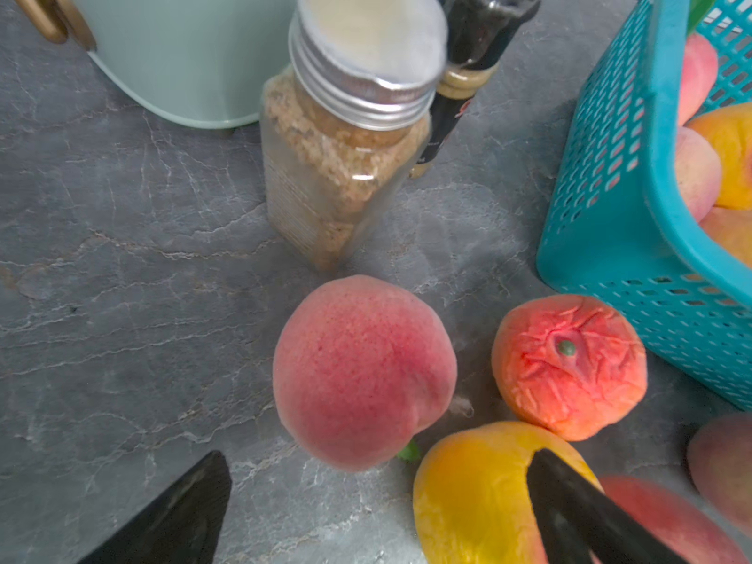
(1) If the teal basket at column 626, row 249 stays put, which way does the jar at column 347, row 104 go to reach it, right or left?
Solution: right
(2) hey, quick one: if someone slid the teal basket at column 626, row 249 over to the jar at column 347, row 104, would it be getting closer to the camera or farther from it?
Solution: closer
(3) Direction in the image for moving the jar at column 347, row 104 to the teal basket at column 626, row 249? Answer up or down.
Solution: down
